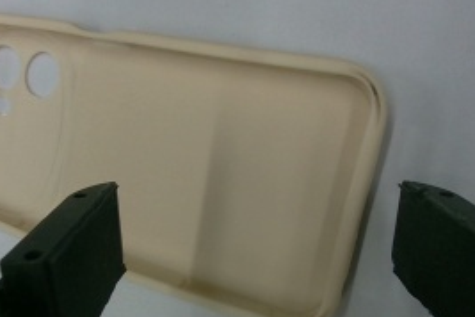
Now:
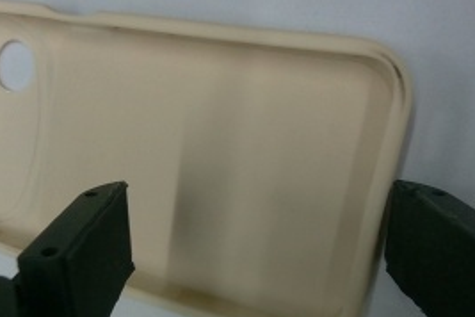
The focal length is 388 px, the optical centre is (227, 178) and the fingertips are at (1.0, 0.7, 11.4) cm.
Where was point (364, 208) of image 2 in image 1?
[343, 208]
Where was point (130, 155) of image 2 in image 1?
[141, 158]
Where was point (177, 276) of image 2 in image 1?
[182, 267]
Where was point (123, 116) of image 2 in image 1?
[136, 123]
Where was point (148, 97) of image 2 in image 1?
[158, 106]
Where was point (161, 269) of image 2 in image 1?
[168, 261]
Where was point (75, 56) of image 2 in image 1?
[96, 68]
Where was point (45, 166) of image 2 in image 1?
[65, 165]
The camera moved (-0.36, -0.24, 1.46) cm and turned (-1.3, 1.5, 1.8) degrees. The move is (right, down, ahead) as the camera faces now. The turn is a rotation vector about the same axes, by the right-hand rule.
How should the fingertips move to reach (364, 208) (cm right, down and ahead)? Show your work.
In image 1: (343, 208)
Lens distortion: small
Without the rotation = (343, 208) rotated by (1.3, -1.5, -1.8) degrees = (333, 196)
Parallax in x = 333 − 364 = -31 px
Pixels from centre = 333 − 227 = 106 px
Depth = (focal length × move right − pixels from centre × move ahead) / parallax = (388 × (-0.36) − 106 × 1.46) / (-31) = (-139.68 − 154.76) / (-31) = -294.44 / (-31) = 9.5 cm
Right of the camera = (x − centre x) × depth / focal length = (364 − 227) × 9.5 / 388 = 3.4 cm
Down from the camera = (y − centre y) × depth / focal length = (208 − 178) × 9.5 / 388 = 0.7 cm
From the fingertips = (right, down, depth) − fingertips = (3.4, 0.7, 9.5) − (1.0, 0.7, 11.4) = (2.4, 0.0, -1.9) cm
Would the fingertips close on that exact spot? maybe
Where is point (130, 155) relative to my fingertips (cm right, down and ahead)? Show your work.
In image 1: (141, 158)
Lens distortion: small
Without the rotation = (141, 158) rotated by (1.3, -1.5, -1.8) degrees = (129, 152)
Parallax in y = 152 − 155 = -3 px, too small to triangulate
Estimated depth ≈ 12.3 cm
Right of the camera = (x − centre x) × depth / focal length = (130 − 227) × 12.3 / 388 = -3.1 cm
Down from the camera = (y − centre y) × depth / focal length = (155 − 178) × 12.3 / 388 = -0.7 cm
From the fingertips = (right, down, depth) − fingertips = (-3.1, -0.7, 12.3) − (1.0, 0.7, 11.4) = (-4.1, -1.4, 0.9) cm
Would the fingertips close on that exact spot? maybe
